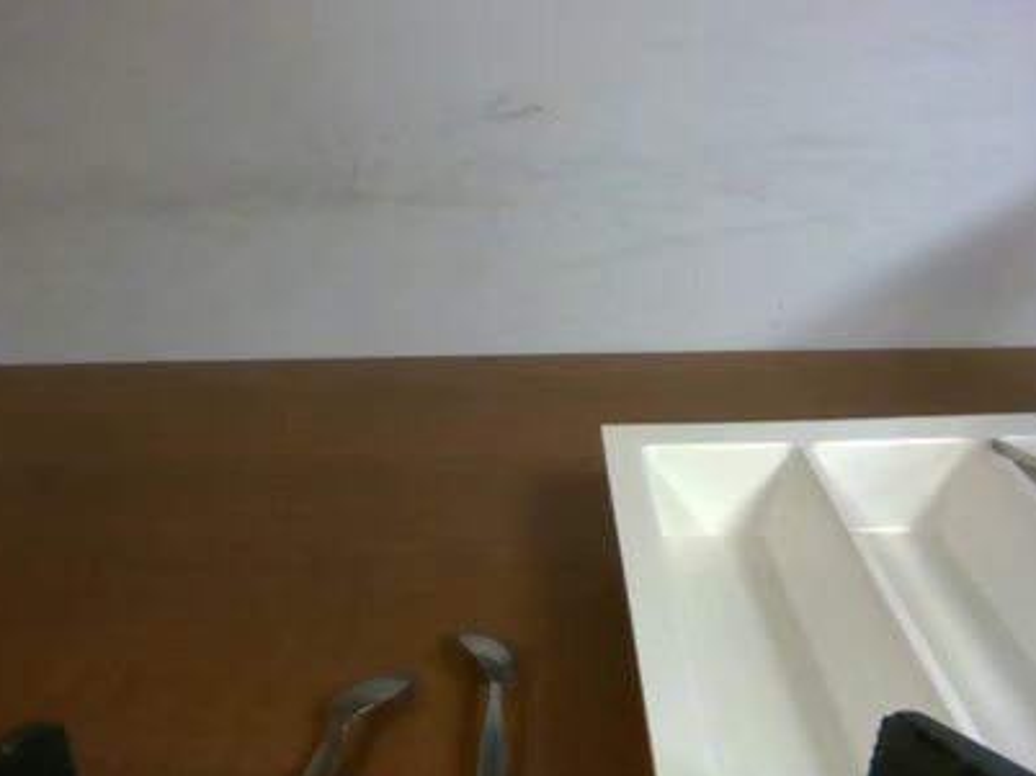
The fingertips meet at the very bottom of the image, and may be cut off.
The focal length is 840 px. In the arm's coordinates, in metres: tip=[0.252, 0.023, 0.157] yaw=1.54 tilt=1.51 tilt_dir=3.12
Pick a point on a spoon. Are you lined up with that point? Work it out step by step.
Spoon: at (377, 692)
Going straight down, the gripper lands: below the image
Error right in the image ≈ -0.051 m
Error up in the image ≈ 0.181 m
Image right, in the arm's axes = (cos(yaw), sin(yaw)) = (cos(1.54), sin(1.54)) = (0.031, 1.000)
Image up, in the arm's axes = (-sin(yaw), cos(yaw)) = (-1.000, 0.031)
Move = error right * image right + error up * image up = -0.051 * (0.031, 1.000) + 0.181 * (-1.000, 0.031) = (-0.183, -0.045) m
Target = tip + move = (0.252, 0.023) + (-0.183, -0.045) = (0.069, -0.022) m
Distance to move = sqrt((-0.183)^2 + (-0.045)^2) = 0.188 m
Lined up (within 0.02 m)? 0.188 >= 0.02, so no
